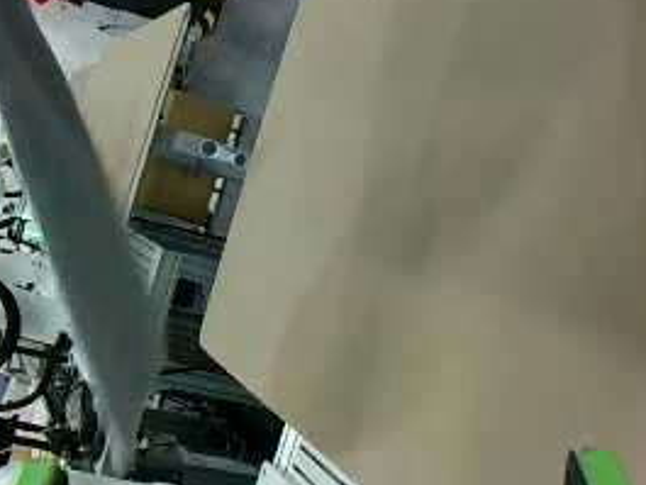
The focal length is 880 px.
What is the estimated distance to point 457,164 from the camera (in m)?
0.761

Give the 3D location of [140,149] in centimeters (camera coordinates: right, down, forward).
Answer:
(-42.6, -21.6, 202.9)

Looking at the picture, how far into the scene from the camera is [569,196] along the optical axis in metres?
0.618

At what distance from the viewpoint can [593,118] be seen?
61.6 cm

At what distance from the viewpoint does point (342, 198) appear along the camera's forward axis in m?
0.943

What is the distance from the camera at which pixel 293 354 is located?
946 millimetres

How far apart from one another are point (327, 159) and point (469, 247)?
1.065 ft

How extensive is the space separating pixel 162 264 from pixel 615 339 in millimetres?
1641

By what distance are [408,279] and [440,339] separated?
8.2 cm

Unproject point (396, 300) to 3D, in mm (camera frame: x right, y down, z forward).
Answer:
(66, 53, 793)

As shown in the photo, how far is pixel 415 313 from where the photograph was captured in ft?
2.480

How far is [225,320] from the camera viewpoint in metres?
1.147

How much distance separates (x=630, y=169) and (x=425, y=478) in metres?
0.288

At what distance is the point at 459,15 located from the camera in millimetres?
824

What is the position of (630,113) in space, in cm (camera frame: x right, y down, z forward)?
(21.1, -8.8, 58.0)

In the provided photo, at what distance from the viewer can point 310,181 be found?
1.032 m
